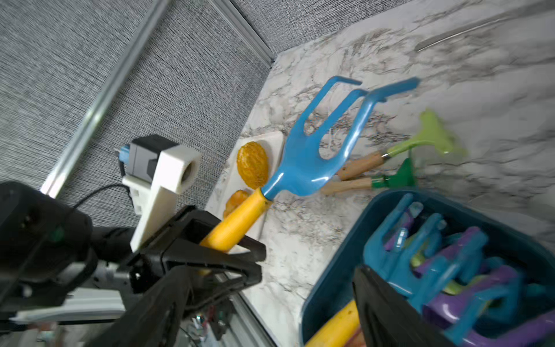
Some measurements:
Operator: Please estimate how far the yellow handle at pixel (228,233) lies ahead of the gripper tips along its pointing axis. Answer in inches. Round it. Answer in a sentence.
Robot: The forward offset of the yellow handle at pixel (228,233) from the gripper's fingertips along the tool axis is 3 inches.
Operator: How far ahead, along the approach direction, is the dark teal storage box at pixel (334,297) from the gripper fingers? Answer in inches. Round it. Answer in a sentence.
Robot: The forward distance from the fingertips along the gripper's axis to the dark teal storage box at pixel (334,297) is 4 inches.
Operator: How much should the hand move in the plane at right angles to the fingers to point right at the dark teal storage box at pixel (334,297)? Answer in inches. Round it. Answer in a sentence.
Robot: To point right at the dark teal storage box at pixel (334,297), I need to shift 4 inches right and 8 inches down.
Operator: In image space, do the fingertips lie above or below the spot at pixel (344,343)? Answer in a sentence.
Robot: The fingertips appear above the spot at pixel (344,343) in the picture.
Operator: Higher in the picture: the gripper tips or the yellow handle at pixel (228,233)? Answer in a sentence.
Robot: The yellow handle at pixel (228,233) is higher in the picture.
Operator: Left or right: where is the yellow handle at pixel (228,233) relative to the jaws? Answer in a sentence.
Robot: To line up with the yellow handle at pixel (228,233), the gripper must shift left.
